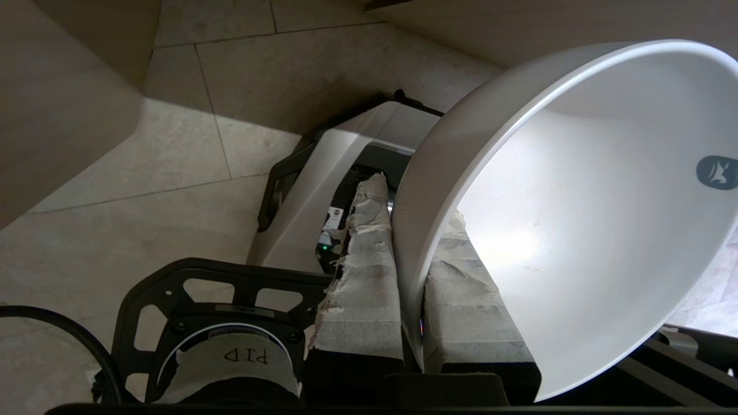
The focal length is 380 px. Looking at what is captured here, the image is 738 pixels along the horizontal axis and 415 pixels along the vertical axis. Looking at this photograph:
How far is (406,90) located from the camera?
99.0cm

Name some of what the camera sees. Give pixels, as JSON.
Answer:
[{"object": "dish", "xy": [576, 202]}]

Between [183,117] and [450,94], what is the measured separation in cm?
68.2

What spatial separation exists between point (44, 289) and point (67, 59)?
819mm

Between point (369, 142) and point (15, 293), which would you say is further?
point (15, 293)

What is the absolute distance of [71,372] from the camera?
1.111 m

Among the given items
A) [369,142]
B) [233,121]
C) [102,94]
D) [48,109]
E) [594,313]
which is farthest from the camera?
[233,121]

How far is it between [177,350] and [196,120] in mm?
777

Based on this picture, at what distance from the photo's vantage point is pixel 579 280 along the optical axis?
146 mm

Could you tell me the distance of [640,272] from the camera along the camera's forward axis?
0.140 meters

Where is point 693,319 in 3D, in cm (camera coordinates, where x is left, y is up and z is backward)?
(-149.6, -49.3, -170.9)

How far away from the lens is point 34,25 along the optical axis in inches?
14.79

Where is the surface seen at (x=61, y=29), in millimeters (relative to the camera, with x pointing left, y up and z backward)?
(353, 210, -425)

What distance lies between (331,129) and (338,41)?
29.3 cm

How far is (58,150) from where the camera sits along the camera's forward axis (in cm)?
49.7

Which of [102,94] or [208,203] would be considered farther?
[208,203]

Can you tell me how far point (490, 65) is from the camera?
1.010 meters

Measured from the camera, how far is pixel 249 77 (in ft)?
2.911
